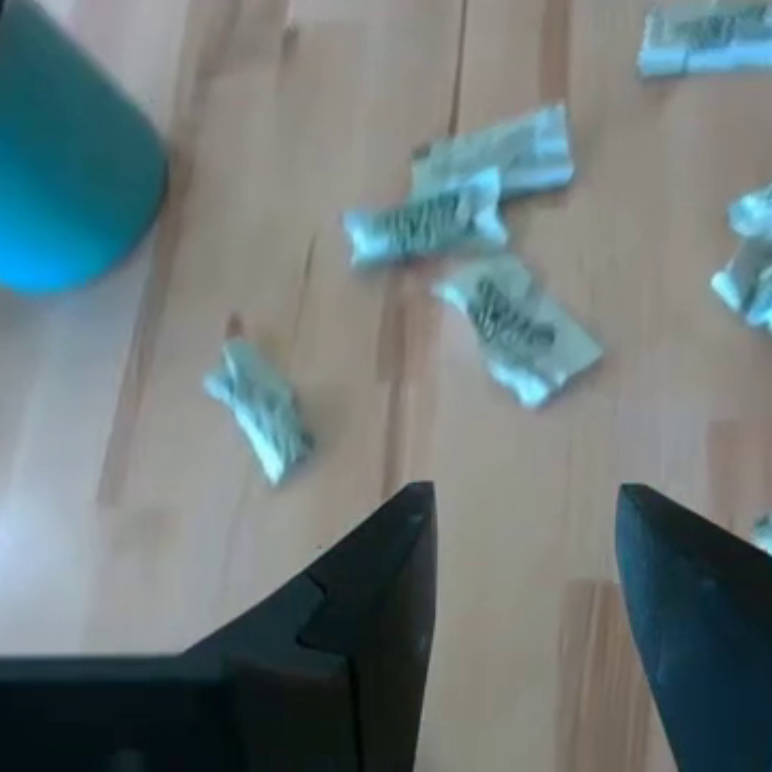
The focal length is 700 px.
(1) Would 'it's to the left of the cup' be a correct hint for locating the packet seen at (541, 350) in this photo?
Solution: no
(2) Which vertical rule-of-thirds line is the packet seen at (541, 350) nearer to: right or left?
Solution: right
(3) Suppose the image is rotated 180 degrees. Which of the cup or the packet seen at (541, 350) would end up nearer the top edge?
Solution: the packet
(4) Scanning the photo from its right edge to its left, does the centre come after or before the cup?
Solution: before
